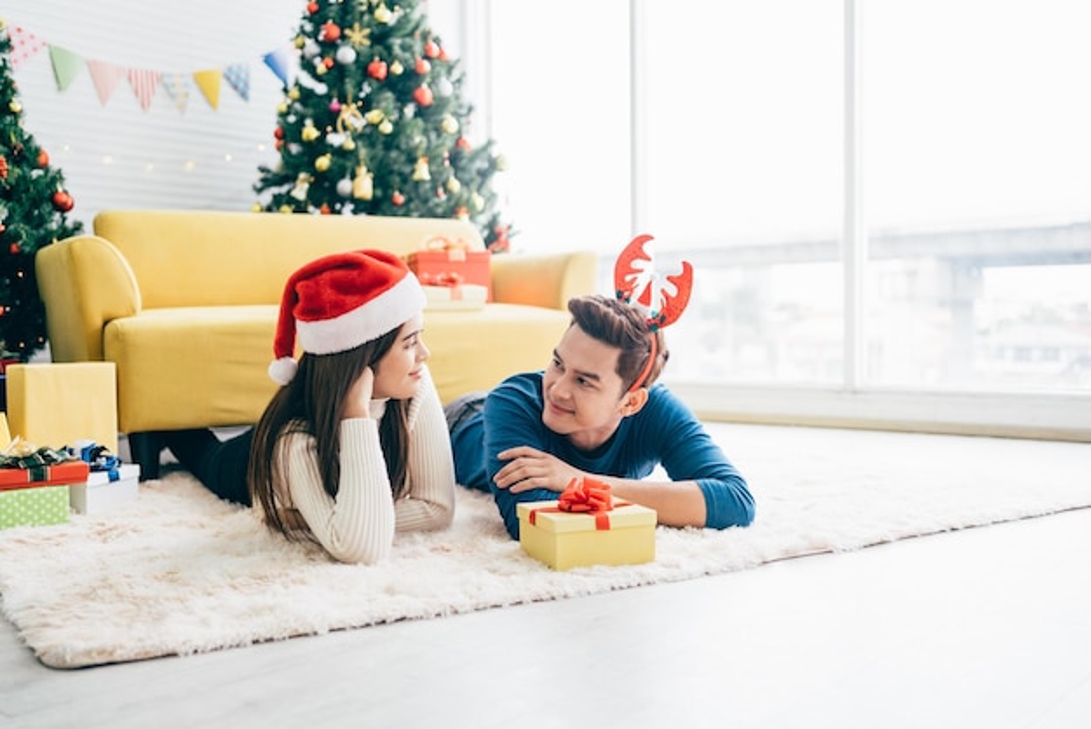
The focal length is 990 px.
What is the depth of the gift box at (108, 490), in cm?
220.3
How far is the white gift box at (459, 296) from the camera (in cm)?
318.0
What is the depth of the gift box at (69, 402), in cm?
245.3
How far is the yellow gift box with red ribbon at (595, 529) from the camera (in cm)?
161.1
